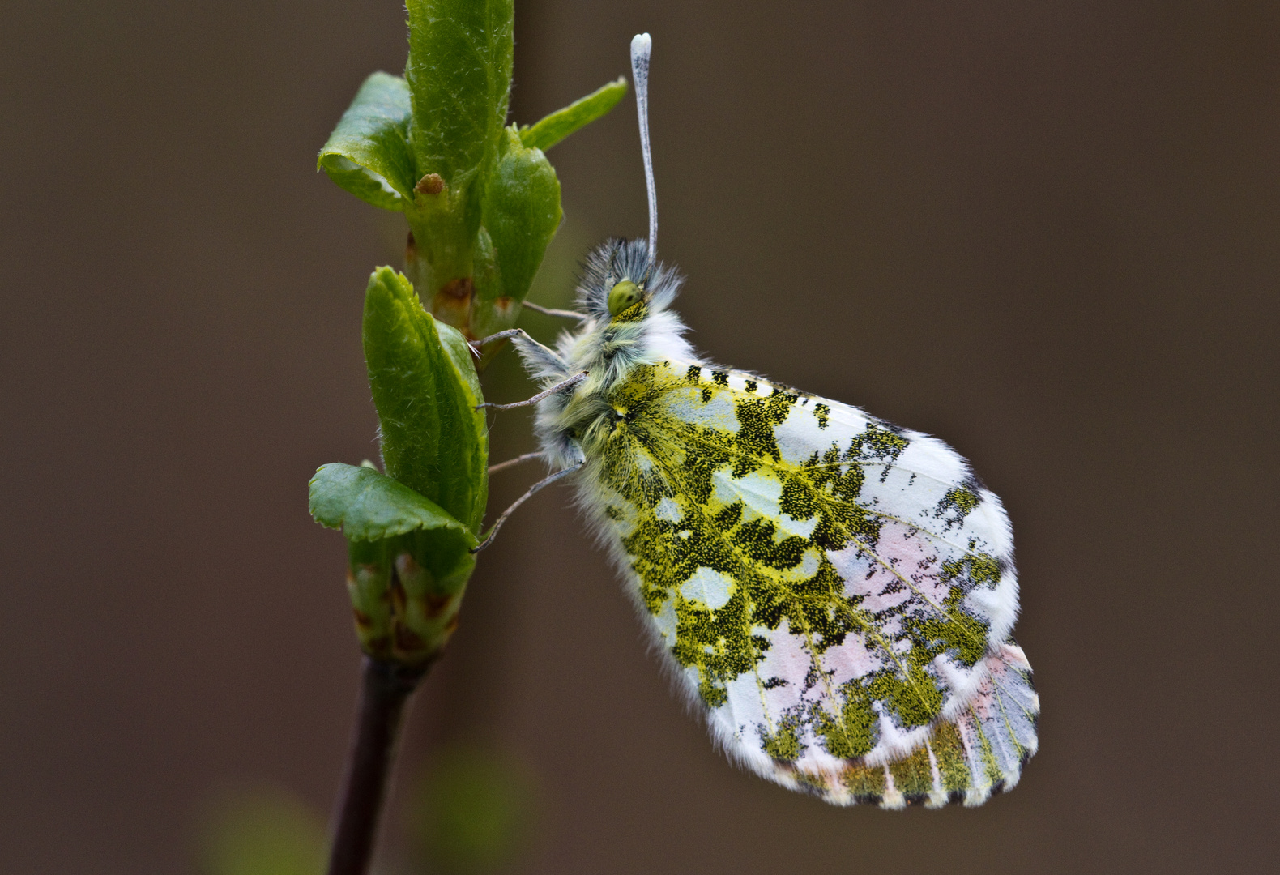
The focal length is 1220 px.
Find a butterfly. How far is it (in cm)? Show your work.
Position in the image: (789, 552)
Opposite edges: (578, 291), (1000, 789)
Size in pixels = sqrt((1000 - 578)^2 + (789 - 291)^2) = 653 px
Actual size: about 2.7 cm
Depth = focal length * actual size / size in pixels = 1220 * 2.7 / 653 = 5.0 cm
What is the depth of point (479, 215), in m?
0.037
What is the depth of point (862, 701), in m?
0.049
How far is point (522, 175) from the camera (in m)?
0.036
